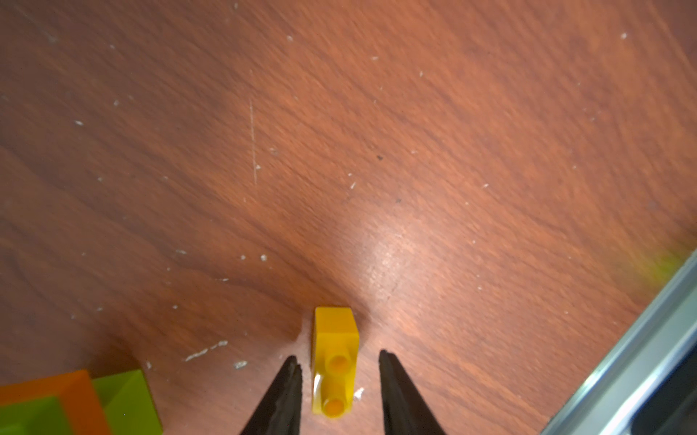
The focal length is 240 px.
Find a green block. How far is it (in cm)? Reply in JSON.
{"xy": [122, 390], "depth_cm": 9.0}
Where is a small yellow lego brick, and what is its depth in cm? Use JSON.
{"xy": [335, 343], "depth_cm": 8.6}
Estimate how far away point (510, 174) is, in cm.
10.6
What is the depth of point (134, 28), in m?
0.080
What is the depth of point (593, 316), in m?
0.126
